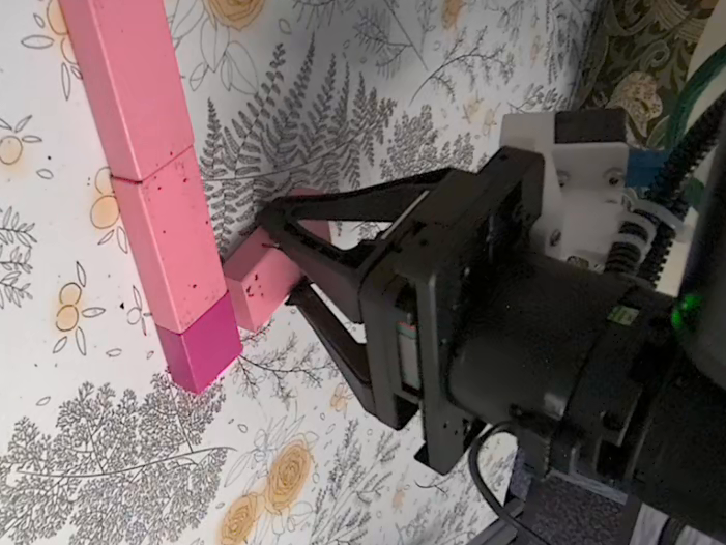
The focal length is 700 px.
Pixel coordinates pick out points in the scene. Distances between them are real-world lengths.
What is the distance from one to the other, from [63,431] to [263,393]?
120 mm

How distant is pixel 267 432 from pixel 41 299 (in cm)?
16.1

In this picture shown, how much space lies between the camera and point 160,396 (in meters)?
0.271

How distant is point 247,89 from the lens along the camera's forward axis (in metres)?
0.279

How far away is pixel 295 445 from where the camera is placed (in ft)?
1.229

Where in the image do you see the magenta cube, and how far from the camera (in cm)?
(203,355), 26.7 cm

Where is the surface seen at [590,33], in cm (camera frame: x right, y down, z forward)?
(15.7, -16.4, 59.9)

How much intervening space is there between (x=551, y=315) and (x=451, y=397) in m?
0.040

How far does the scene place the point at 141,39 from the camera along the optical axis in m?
0.208

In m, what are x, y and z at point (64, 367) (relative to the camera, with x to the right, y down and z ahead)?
(-0.103, 0.031, 0.225)

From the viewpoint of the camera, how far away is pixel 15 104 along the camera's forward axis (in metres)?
0.190

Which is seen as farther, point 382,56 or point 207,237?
point 382,56

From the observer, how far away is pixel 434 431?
25.8 centimetres

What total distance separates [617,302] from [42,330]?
0.589 ft

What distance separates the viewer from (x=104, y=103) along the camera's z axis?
208mm

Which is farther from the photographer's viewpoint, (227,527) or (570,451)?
(227,527)

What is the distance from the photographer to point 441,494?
58.5 centimetres

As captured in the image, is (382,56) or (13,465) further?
(382,56)
